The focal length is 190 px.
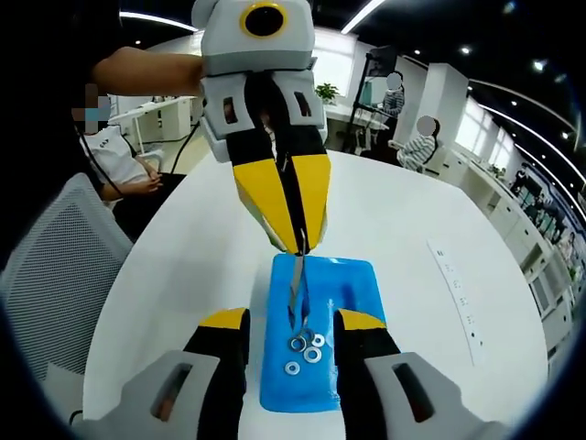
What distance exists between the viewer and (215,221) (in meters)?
0.318

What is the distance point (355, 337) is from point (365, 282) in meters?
0.156

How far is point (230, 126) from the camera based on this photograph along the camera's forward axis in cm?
9.2

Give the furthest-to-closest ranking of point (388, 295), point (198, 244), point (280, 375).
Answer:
point (198, 244) > point (388, 295) > point (280, 375)

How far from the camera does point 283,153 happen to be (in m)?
0.102

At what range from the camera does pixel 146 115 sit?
237.1 centimetres

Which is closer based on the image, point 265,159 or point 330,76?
point 265,159

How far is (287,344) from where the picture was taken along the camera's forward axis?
185 mm

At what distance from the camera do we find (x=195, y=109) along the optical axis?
304.5 cm

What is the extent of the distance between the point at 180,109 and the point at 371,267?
3.501 meters

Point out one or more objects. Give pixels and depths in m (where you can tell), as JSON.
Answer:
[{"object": "container", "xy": [352, 285], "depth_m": 0.242}, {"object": "tweezers", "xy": [296, 285]}]

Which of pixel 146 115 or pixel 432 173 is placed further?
pixel 432 173

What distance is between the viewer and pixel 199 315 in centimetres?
19.3

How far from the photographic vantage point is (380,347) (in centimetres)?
6.5

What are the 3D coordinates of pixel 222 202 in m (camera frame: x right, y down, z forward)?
(-0.141, -0.044, 0.360)

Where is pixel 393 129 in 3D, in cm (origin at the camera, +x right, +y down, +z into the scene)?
(121.4, -115.8, 194.2)

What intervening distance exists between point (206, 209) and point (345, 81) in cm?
411.7

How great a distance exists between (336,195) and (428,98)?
4.091 meters
